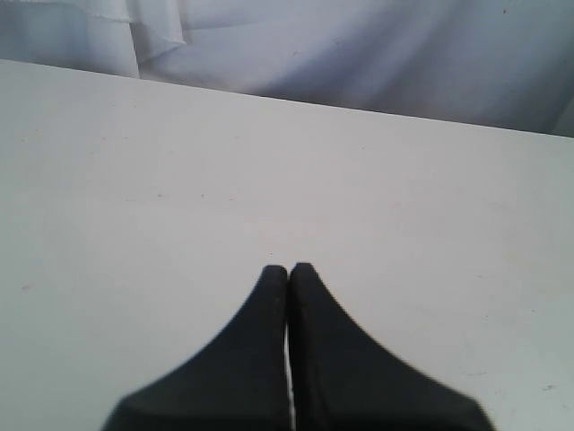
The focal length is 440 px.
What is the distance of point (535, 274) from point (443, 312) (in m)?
0.113

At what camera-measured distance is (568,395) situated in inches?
11.99

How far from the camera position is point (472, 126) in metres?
0.660

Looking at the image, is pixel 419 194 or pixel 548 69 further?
pixel 548 69

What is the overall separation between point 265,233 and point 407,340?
15.7cm

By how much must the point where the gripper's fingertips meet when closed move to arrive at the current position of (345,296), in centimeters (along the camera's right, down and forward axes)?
(4.7, 5.0, 23.9)

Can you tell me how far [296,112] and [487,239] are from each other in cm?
32.3

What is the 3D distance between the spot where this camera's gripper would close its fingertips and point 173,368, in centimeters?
20.7

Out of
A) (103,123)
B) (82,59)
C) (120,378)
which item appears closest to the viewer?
(120,378)

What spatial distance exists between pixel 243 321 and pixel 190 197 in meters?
0.379

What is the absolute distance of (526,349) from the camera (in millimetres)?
333

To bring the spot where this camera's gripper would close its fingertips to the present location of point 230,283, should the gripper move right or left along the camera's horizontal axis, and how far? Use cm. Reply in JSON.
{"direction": "left", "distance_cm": 4.7}

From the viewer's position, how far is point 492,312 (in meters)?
0.361

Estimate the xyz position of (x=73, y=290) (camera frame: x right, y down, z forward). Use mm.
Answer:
(-161, 72, 340)

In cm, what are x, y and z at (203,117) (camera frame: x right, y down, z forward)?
(-11.3, -10.8, 60.7)

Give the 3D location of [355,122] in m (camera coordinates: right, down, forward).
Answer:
(0.101, -0.105, 0.636)

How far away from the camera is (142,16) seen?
79.5 cm

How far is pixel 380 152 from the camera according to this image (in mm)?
568

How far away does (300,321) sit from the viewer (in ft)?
0.289

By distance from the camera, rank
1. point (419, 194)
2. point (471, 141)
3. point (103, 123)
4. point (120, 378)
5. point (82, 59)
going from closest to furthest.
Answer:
1. point (120, 378)
2. point (419, 194)
3. point (103, 123)
4. point (471, 141)
5. point (82, 59)

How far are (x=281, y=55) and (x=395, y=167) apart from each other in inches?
15.78

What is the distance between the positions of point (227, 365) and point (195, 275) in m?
0.306

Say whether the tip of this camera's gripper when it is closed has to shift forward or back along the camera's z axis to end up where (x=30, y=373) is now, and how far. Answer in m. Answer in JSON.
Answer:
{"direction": "forward", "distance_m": 0.162}

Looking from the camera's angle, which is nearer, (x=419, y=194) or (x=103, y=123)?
(x=419, y=194)

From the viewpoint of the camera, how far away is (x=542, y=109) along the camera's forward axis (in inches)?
34.62

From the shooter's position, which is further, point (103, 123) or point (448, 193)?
point (103, 123)

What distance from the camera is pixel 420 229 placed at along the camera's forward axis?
0.441m
